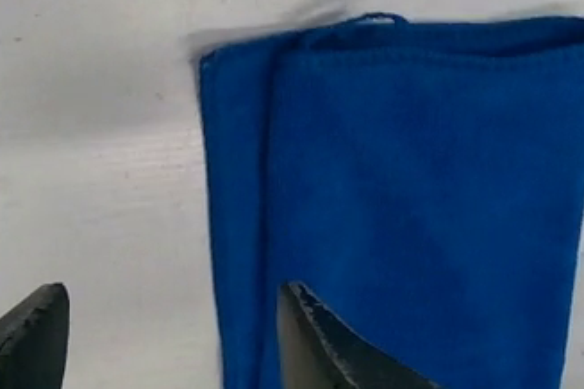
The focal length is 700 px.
the blue towel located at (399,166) left/right of gripper ... right
the blue towel ahead of fingertips along the approach axis (centimetres) ... 8.0
